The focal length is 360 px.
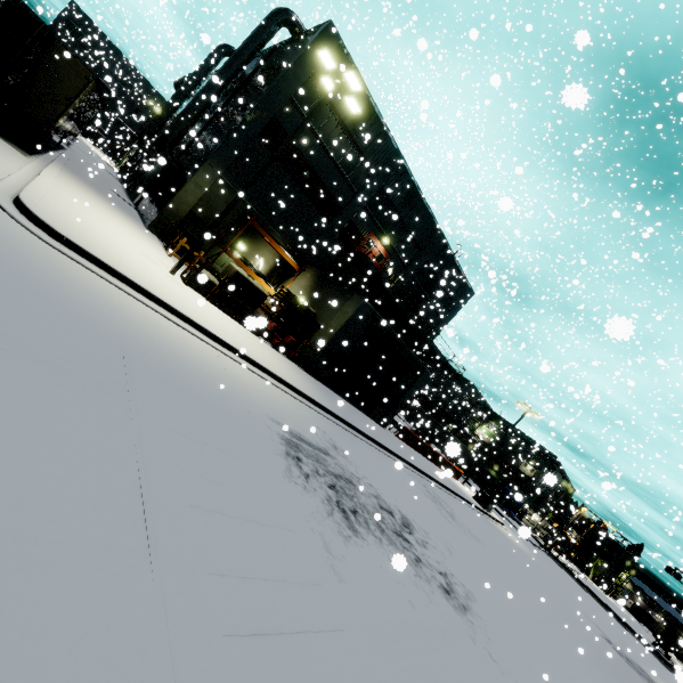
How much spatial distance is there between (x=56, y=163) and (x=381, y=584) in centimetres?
1934

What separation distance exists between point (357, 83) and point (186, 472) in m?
14.1

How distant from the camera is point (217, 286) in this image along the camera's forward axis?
14747 millimetres

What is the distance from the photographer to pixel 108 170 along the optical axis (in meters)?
35.0

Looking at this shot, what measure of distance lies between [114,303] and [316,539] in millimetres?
6171

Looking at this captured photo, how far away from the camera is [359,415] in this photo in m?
20.7

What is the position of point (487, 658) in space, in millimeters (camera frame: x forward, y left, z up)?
(6710, -2697, -5858)

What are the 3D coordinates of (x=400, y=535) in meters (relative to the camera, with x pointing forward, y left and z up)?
(8.99, -1.47, -4.80)

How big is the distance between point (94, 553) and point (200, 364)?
5942 mm

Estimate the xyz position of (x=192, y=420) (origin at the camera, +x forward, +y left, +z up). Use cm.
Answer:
(588, 242, -128)

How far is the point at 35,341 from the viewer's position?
179 inches

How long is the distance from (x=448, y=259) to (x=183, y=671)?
33.3m

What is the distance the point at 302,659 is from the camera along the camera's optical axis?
3493 mm

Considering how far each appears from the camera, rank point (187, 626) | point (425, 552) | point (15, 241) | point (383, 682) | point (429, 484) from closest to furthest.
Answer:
point (187, 626)
point (383, 682)
point (15, 241)
point (425, 552)
point (429, 484)

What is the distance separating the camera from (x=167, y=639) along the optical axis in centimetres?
269

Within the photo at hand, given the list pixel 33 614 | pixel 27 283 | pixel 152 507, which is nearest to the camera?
pixel 33 614

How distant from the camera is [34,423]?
3450 mm

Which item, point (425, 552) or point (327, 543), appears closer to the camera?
point (327, 543)

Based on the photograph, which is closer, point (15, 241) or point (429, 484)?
point (15, 241)

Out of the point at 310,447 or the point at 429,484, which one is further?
the point at 429,484

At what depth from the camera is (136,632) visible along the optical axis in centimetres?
256

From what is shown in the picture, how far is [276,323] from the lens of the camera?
55.4ft

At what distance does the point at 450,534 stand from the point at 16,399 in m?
14.1
